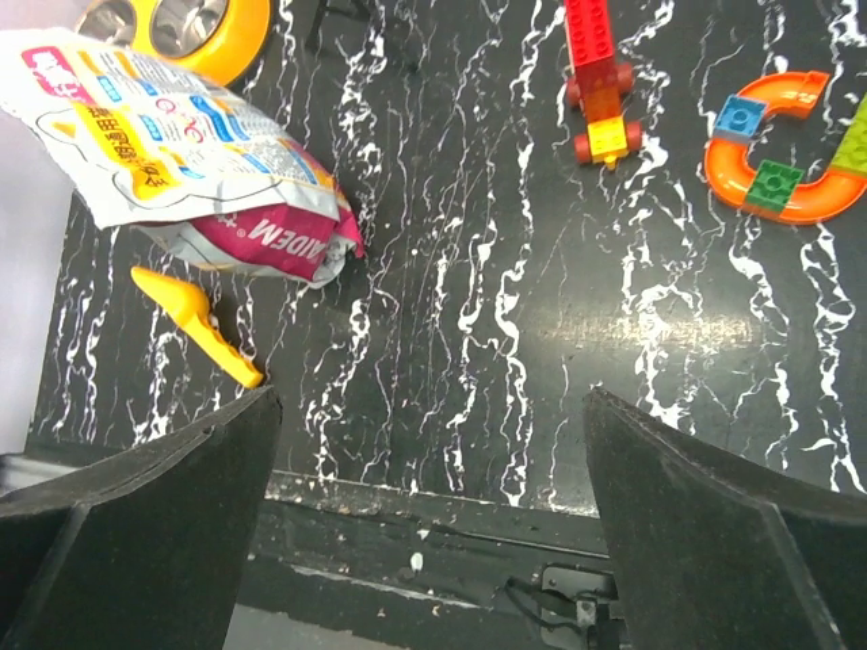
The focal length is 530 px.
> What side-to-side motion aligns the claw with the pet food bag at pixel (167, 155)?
22.5 centimetres to the left
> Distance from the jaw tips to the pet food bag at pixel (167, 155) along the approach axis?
32.1 centimetres
